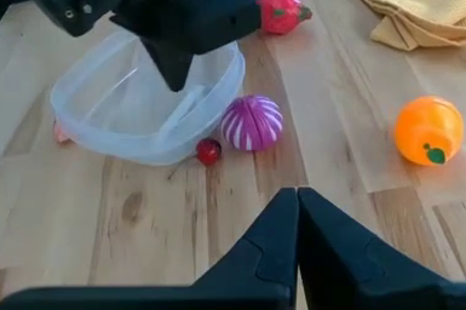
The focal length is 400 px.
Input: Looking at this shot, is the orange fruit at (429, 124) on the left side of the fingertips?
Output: nope
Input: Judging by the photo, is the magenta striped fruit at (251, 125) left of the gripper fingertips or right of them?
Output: left
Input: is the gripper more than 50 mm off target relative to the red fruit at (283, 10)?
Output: nope
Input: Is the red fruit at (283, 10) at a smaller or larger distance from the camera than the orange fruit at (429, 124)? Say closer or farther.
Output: farther
